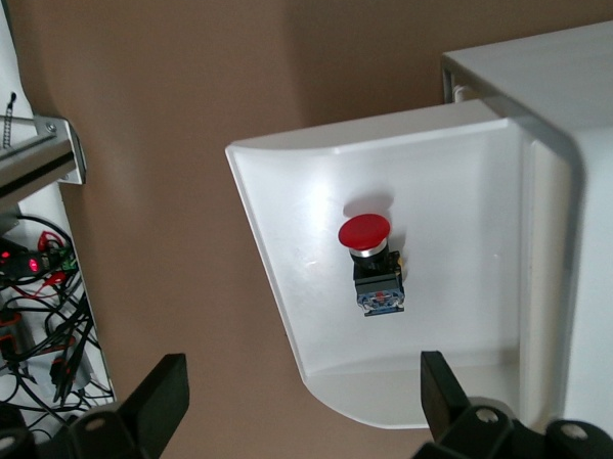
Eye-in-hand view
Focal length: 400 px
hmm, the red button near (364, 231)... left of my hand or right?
right
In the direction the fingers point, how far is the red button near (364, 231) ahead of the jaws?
131 mm
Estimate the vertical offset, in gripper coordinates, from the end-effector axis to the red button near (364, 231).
up: 33 mm
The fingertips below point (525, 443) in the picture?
no
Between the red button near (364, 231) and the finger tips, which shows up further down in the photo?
the finger tips
